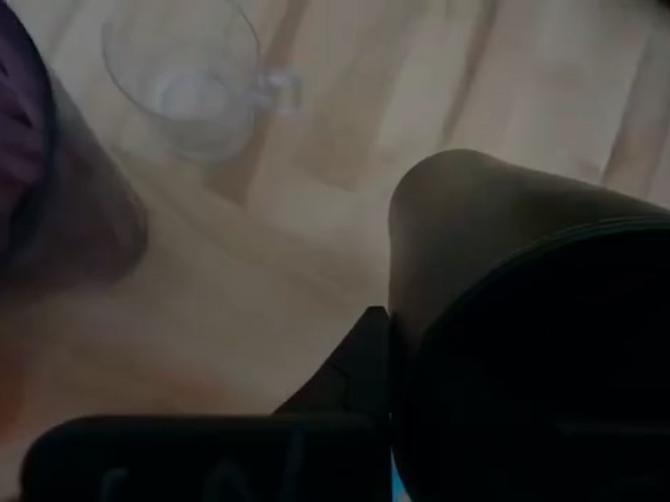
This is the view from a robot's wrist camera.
(1) What distance separates the point at (430, 128) from the camera?
Solution: 31.8 cm
(2) distance from the point at (430, 128) to the point at (80, 431)?
Solution: 31.3 cm
(3) Between the point at (251, 127) and the point at (614, 80), what's closest to the camera?
Solution: The point at (251, 127)
(4) Along the camera's depth axis, how much farther is the point at (3, 225) than the point at (80, 431)?
Solution: 5.6 cm
(5) What depth would a depth sensor at the camera report for the point at (452, 71)?
Solution: 32.6 cm
(6) Give the depth of the point at (285, 287) relative to the camera.
Solution: 24.7 cm
(7) What's the 3D distance the point at (452, 71) to the point at (614, 80)?
Solution: 14.3 cm
